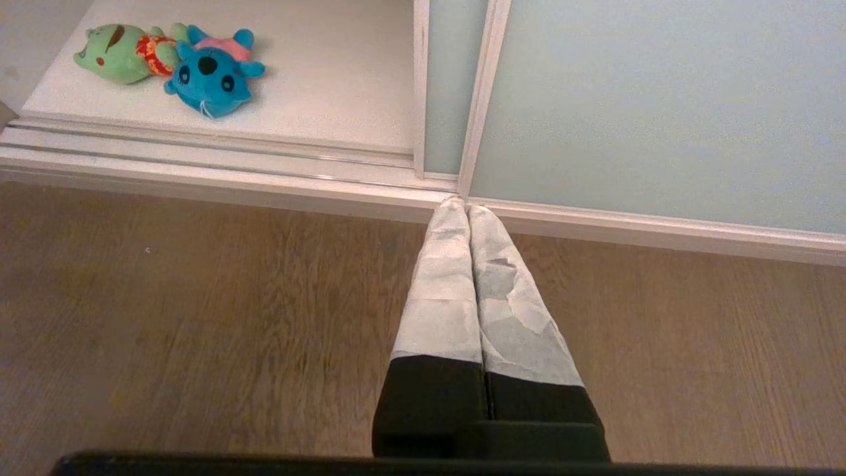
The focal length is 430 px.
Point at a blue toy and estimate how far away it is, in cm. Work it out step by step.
Location: (207, 81)
Endpoints: (201, 112), (223, 49)
Size in the image = √((223 - 201)² + (112 - 49)²) = 67 px
Physical size ≈ 12.0 cm
Depth = focal length × physical size / size in the image = 430 × 12.0 / 67 = 77.0 cm
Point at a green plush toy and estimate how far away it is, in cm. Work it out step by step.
Location: (124, 55)
Endpoints: (74, 55), (176, 53)
Size in the image = √((176 - 74)² + (55 - 53)²) = 102 px
Physical size ≈ 17.3 cm
Depth = focal length × physical size / size in the image = 430 × 17.3 / 102 = 72.9 cm
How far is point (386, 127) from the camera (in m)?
0.809
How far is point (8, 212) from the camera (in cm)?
79.5
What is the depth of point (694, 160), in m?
0.596
